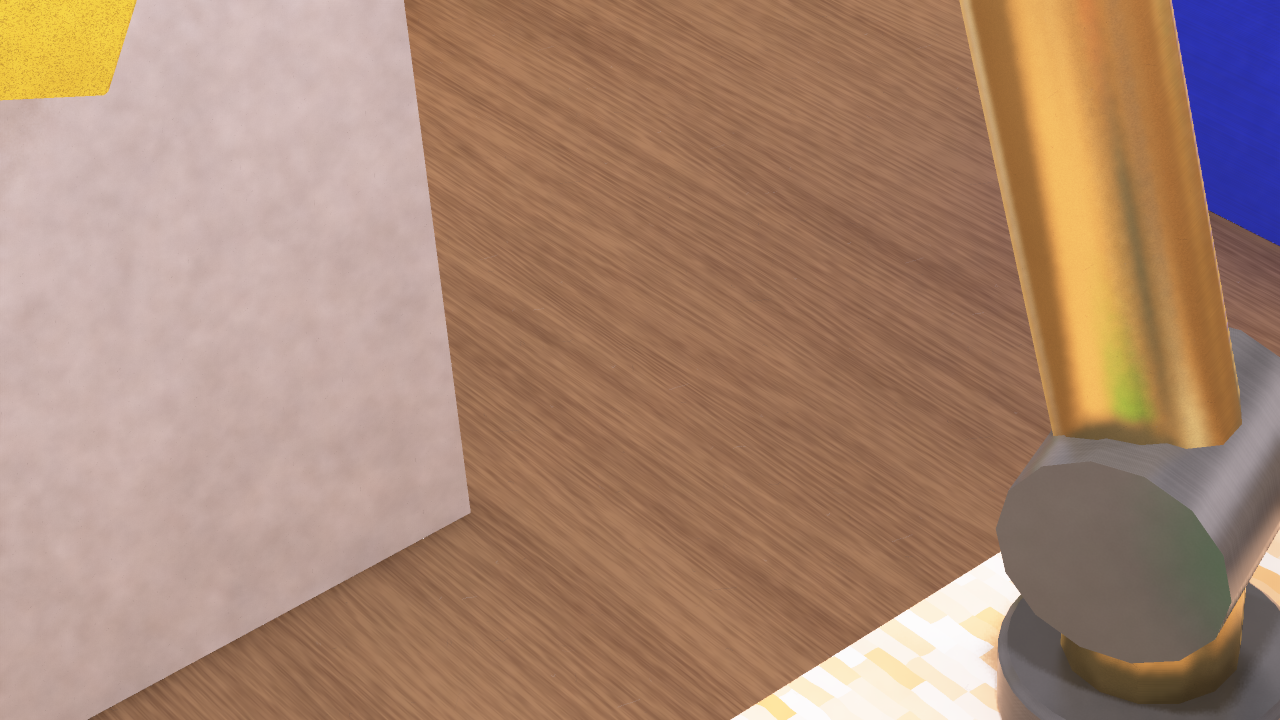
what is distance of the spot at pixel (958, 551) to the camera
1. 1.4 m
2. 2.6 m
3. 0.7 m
2. 2.6 m
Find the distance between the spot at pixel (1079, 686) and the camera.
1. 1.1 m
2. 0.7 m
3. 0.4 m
1. 1.1 m
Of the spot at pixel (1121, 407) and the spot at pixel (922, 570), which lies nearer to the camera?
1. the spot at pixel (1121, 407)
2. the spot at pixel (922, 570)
1. the spot at pixel (1121, 407)
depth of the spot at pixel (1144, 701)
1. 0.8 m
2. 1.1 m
2. 1.1 m
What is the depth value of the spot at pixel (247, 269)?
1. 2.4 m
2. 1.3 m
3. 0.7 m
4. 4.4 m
1. 2.4 m
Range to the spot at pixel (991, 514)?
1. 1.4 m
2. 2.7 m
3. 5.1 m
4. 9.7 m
2. 2.7 m
